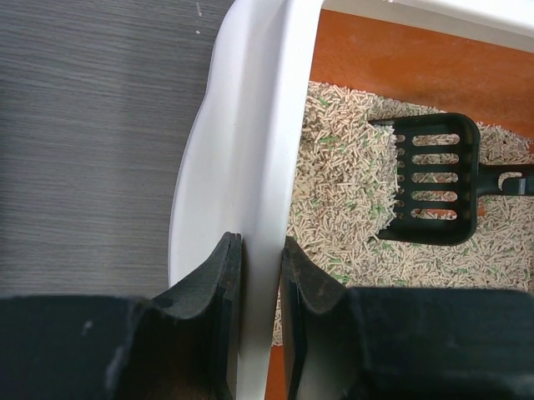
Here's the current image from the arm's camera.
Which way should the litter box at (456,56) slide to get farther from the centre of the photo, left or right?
Right.
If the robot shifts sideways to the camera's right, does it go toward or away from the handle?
Toward.
